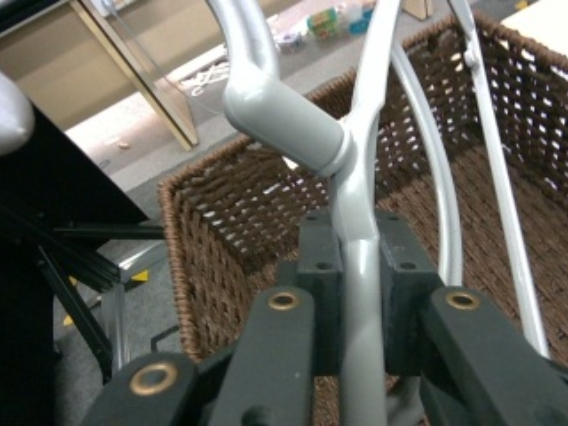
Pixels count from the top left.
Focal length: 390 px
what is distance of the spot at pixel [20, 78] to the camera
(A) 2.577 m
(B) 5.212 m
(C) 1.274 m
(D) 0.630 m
C
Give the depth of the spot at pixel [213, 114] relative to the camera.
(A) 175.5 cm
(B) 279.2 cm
A
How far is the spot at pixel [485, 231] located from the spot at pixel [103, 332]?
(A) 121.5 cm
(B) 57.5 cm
A
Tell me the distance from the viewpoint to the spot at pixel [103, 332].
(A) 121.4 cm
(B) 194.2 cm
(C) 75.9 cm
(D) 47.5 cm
A
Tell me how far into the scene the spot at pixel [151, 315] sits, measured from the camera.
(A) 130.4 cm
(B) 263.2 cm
A
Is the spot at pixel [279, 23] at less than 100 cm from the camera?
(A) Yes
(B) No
B
